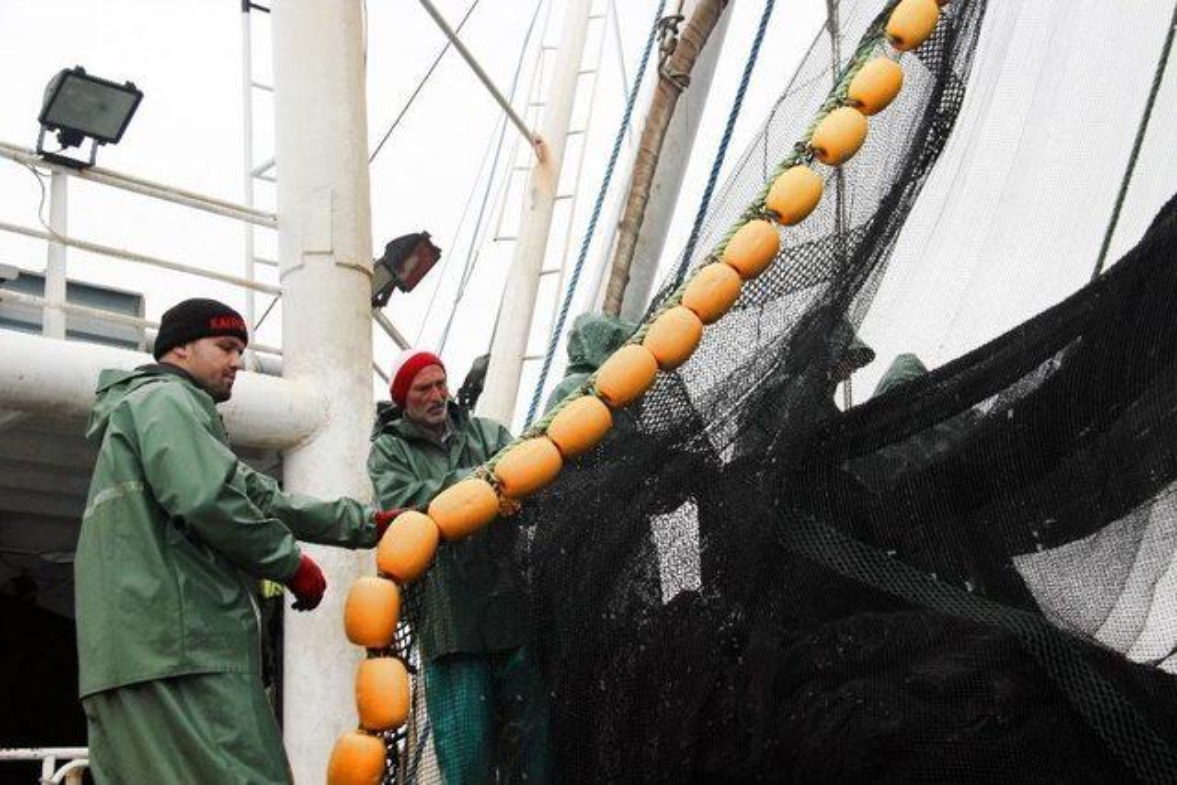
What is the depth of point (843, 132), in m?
3.445
